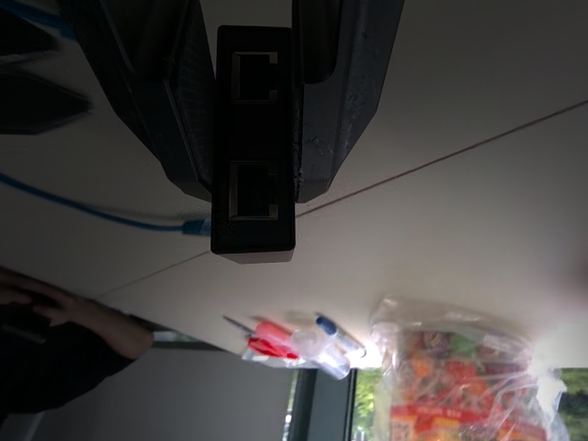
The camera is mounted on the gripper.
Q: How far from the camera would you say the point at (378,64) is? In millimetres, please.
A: 59 millimeters.
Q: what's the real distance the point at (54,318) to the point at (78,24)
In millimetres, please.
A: 775 millimeters.
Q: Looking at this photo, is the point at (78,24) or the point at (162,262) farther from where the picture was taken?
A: The point at (162,262).
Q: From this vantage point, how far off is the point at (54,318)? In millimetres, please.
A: 672 millimeters.
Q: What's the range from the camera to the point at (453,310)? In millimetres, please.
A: 337 millimeters.
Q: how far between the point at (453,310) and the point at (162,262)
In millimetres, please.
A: 292 millimeters.
